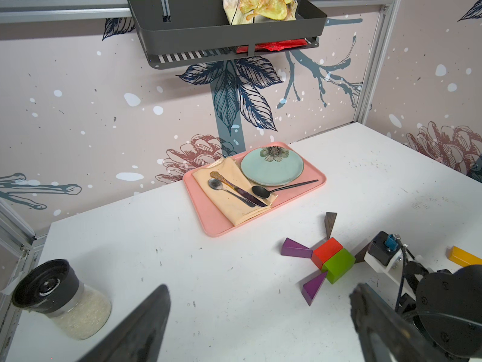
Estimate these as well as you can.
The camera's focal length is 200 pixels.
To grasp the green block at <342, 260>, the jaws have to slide right.
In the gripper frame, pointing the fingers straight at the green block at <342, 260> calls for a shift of 16.1 cm to the right and 22.8 cm down.
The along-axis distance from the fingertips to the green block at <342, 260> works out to 22.2 cm.
